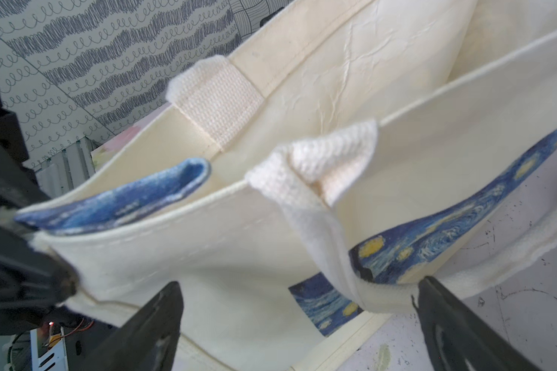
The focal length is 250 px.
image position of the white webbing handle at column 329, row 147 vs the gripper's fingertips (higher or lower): higher
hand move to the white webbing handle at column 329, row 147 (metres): right: 0.008, up: 0.059, back: 0.003
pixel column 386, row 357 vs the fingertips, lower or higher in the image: lower
